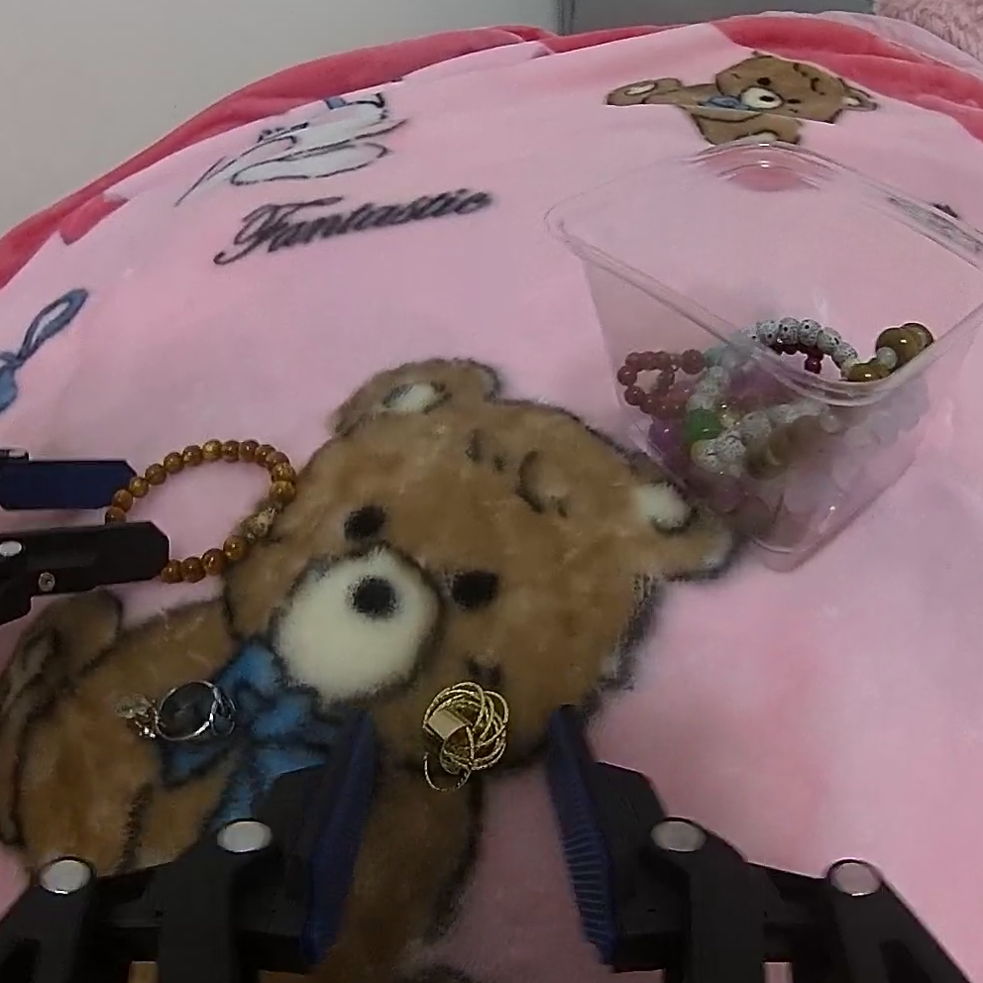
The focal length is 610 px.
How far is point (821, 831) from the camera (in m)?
0.095
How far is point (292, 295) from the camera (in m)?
0.258
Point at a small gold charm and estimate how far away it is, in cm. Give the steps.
Location: (465, 720)
Opposite edges: (466, 683), (466, 782)
Span in pixels = 782 - 683 = 99 px
Physical span ≈ 2.2 cm
Depth = focal length × physical span / span in pixels = 610 × 2.2 / 99 = 13.6 cm
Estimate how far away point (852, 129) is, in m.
0.285
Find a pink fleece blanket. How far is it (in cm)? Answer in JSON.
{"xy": [449, 479], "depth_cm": 17.1}
